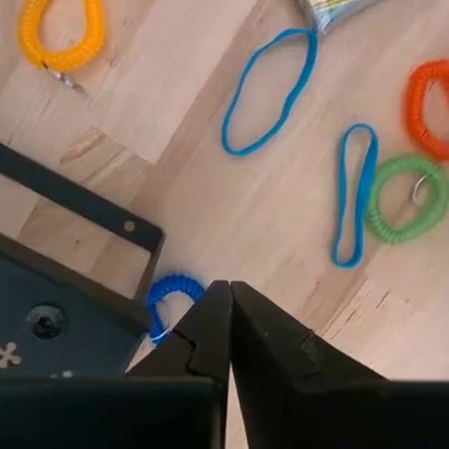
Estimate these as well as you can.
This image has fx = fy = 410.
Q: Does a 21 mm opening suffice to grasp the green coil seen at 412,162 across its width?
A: No
